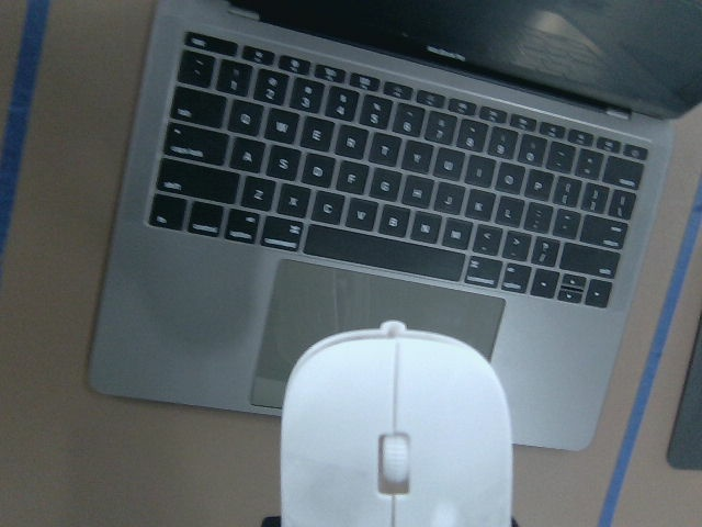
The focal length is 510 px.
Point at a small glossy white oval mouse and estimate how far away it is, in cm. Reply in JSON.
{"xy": [396, 439], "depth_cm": 12.6}
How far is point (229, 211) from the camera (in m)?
0.271
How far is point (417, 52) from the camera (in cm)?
27.9
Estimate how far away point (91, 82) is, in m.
0.259
